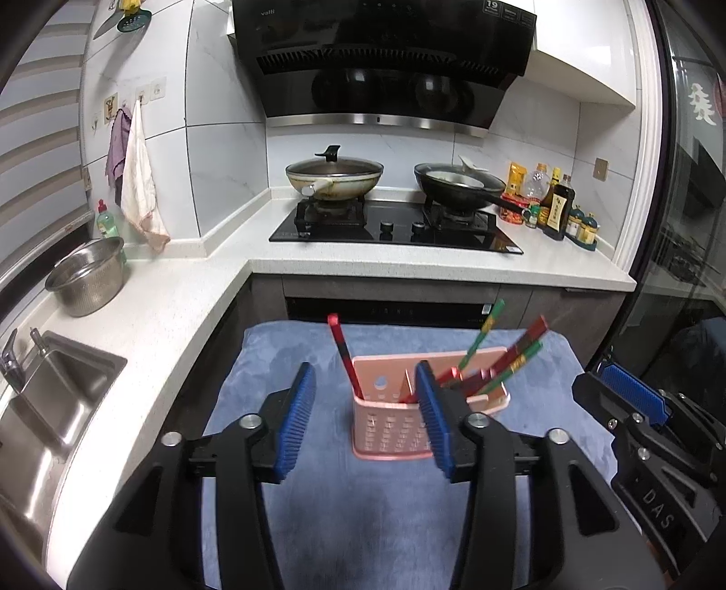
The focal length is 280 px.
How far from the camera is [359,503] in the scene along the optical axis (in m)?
0.28

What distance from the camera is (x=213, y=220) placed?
0.70 meters

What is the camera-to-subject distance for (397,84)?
77.4 cm

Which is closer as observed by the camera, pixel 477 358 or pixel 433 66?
pixel 477 358

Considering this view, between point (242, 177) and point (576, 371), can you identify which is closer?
point (576, 371)

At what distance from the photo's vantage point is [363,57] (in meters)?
0.66

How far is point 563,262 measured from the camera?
74.5 centimetres

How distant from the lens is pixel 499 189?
77.0cm

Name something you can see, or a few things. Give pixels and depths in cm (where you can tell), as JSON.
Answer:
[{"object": "white counter", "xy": [150, 327], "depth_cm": 42.7}, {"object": "pink perforated utensil holder", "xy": [390, 431], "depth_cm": 28.3}, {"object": "gas hob", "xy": [395, 227], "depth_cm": 85.0}, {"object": "metal colander", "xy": [89, 279]}, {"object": "steel sink", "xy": [41, 409]}, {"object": "blue cloth", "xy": [354, 522], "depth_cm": 25.3}]

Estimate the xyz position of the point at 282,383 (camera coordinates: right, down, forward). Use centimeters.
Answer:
(-13.4, 14.6, 43.0)

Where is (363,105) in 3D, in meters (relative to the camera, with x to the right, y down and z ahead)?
(-0.002, -0.697, 0.864)

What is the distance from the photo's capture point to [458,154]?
1.03 metres

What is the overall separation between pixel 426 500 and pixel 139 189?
0.85 metres

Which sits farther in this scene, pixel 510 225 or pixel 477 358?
pixel 510 225

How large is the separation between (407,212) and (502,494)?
3.339 feet

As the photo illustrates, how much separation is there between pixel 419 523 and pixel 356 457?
127 millimetres

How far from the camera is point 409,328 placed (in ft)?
1.80

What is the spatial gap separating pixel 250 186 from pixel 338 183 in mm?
405
